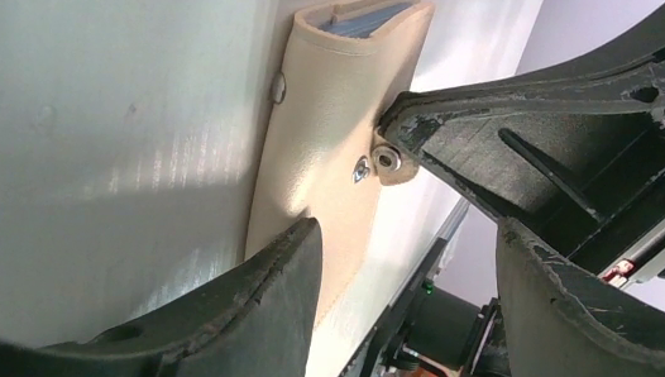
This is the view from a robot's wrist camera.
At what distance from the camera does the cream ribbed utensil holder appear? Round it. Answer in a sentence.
I don't see any cream ribbed utensil holder in this image.
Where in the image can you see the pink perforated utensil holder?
I don't see a pink perforated utensil holder.
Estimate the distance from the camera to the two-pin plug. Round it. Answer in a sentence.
I can't spot any two-pin plug.
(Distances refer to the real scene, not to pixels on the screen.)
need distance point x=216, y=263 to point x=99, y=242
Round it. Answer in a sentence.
It's about 0.04 meters.
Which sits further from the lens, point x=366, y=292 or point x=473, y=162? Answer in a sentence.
Point x=366, y=292 lies farther out.
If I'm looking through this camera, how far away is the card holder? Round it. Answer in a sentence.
It's 0.13 meters away.
